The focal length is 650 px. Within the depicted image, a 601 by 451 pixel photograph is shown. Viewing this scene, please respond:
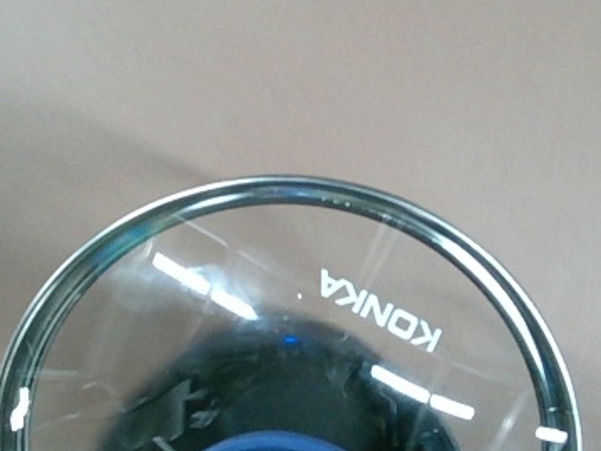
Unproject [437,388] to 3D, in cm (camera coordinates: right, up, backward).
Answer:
(4.3, -5.1, -20.0)

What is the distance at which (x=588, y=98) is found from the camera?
0.351 m

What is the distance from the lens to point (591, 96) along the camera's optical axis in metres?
0.351

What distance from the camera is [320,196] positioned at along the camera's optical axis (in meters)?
0.184

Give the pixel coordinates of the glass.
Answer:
(278, 374)

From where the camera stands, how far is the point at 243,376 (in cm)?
19.5

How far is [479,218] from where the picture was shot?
35.0 centimetres

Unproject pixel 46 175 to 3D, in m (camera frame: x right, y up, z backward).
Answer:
(-0.130, 0.025, -0.340)

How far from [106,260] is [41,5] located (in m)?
0.208

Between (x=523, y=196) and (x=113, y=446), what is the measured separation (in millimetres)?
251

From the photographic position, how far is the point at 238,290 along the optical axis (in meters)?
0.200

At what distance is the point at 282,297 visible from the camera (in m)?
0.203

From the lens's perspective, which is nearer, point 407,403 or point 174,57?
point 407,403

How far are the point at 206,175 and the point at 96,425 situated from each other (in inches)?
6.78

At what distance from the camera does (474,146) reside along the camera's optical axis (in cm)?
34.9

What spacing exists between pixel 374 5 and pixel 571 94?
115 mm

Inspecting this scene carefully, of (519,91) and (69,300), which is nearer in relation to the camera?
(69,300)

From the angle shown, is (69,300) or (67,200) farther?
(67,200)
